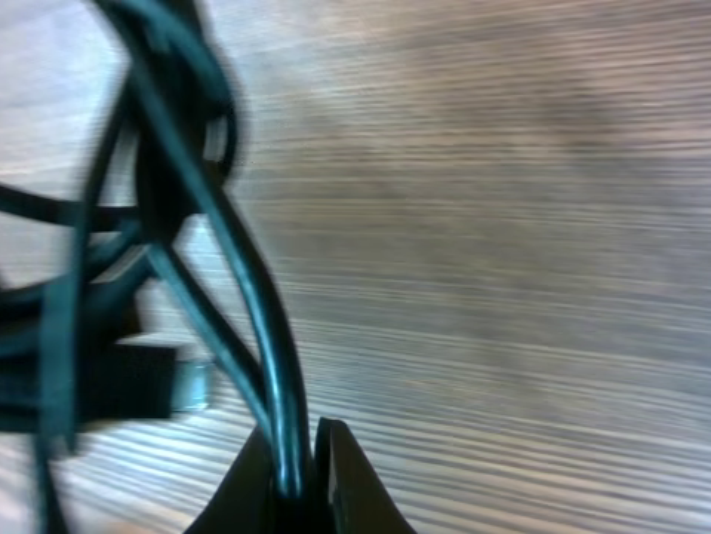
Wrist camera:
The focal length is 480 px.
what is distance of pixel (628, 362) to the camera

21.7 centimetres from the camera.

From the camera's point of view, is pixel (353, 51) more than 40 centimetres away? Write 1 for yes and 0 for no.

0

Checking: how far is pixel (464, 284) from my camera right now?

Roughly 23.2 centimetres.

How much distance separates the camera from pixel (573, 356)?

I'd estimate 22.4 centimetres.

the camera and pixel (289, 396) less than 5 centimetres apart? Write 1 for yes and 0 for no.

0

